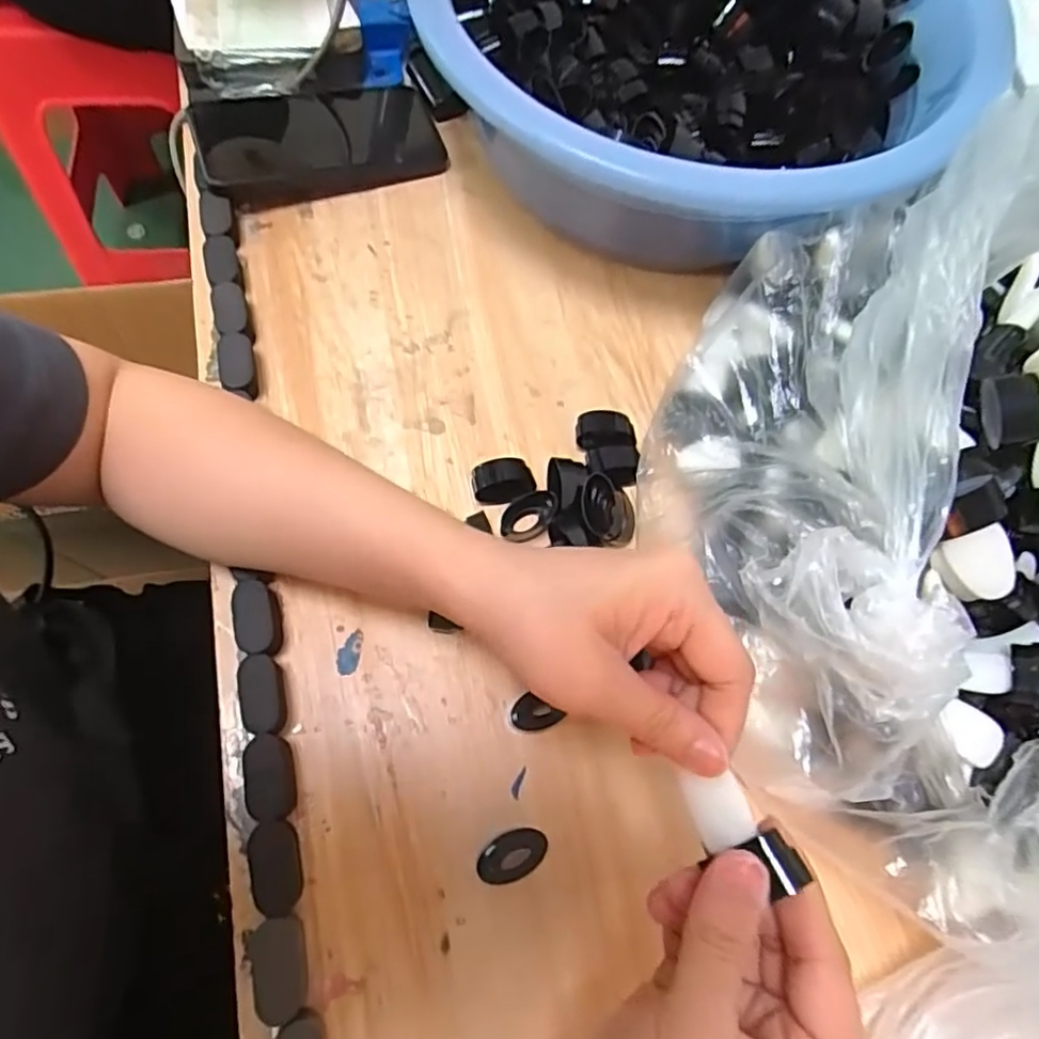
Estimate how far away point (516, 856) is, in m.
0.287
